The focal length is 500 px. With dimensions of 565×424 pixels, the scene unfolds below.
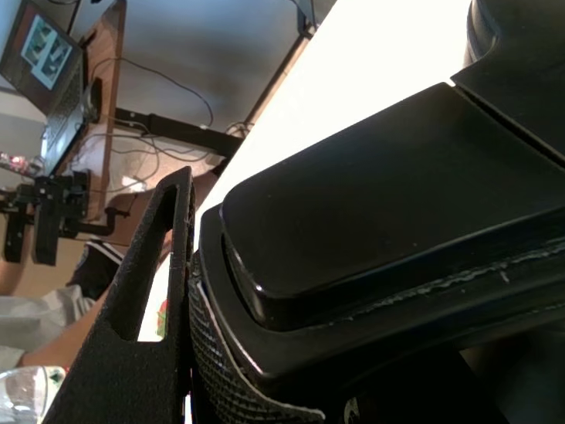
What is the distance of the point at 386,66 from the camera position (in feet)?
1.282

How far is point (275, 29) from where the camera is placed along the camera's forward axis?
182.1 centimetres

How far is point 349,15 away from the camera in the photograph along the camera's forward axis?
424 mm

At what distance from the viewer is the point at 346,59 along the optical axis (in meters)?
0.422

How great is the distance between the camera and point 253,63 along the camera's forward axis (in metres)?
1.903

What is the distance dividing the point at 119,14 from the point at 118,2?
0.035m

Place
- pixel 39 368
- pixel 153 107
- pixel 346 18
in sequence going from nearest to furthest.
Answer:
pixel 346 18
pixel 39 368
pixel 153 107

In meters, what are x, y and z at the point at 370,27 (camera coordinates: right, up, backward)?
(0.067, 0.145, -0.406)

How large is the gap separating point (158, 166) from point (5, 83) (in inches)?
22.99

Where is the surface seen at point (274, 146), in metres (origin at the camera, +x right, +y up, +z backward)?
(-0.009, 0.062, -0.480)

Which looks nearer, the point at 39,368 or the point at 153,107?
the point at 39,368

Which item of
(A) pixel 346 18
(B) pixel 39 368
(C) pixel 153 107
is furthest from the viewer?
(C) pixel 153 107

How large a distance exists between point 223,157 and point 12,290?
761 mm

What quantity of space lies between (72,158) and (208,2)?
0.769 metres

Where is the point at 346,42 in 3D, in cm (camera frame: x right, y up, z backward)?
(5.1, 14.0, -42.4)

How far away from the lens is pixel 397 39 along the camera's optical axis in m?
0.385

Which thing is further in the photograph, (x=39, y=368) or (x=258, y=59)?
(x=258, y=59)

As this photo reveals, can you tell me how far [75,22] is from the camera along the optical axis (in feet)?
4.355

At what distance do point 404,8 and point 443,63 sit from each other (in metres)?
0.061

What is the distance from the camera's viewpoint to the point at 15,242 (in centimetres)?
136.3

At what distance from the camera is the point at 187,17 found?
1.665 meters

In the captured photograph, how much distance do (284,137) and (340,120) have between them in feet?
0.219
